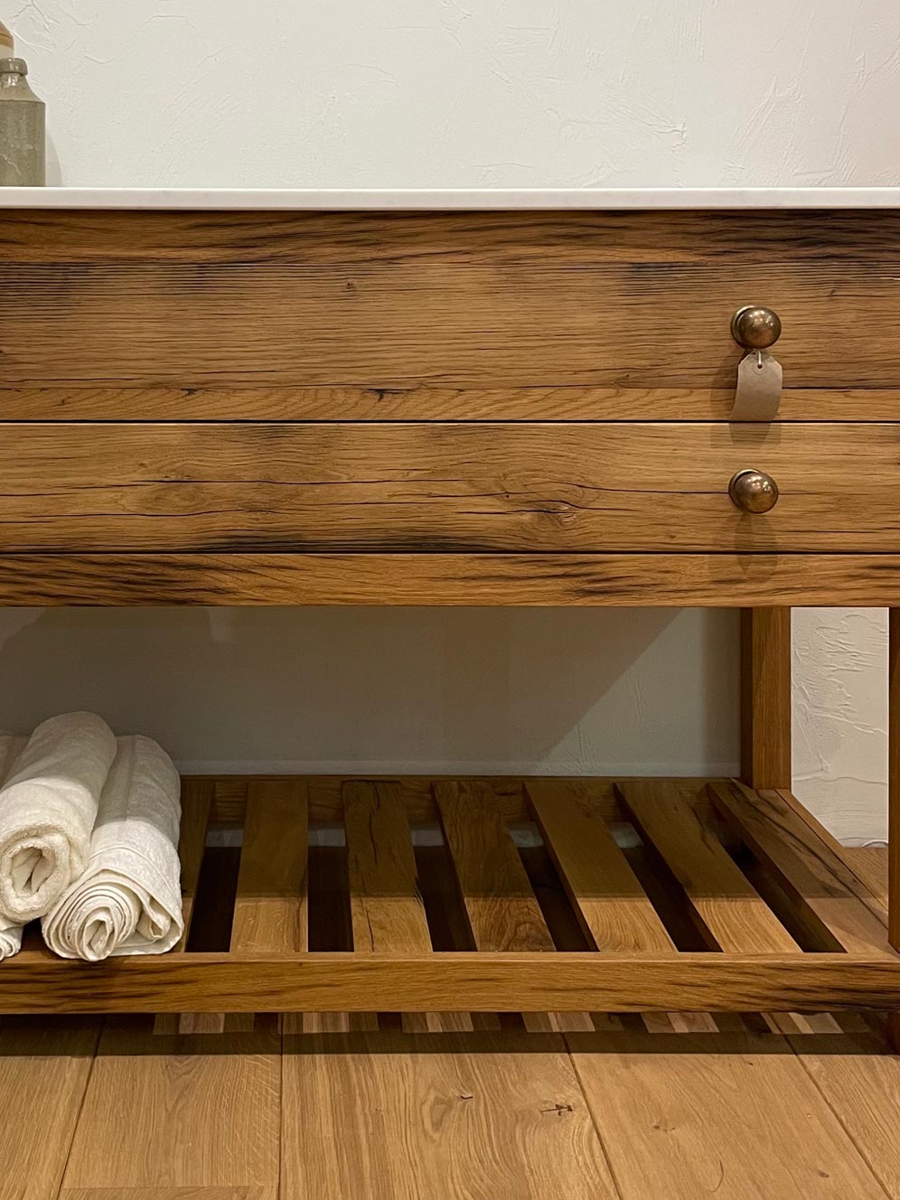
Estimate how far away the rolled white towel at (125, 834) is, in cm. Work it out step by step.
Edge pixels: (155, 741), (65, 957)
Physical size ≈ 18.9 cm
Size in the image = √((155 - 65)² + (957 - 741)²) = 234 px
Focal length ≈ 1370 px
Depth = focal length · physical size / size in the image = 1370 · 18.9 / 234 = 110.7 cm
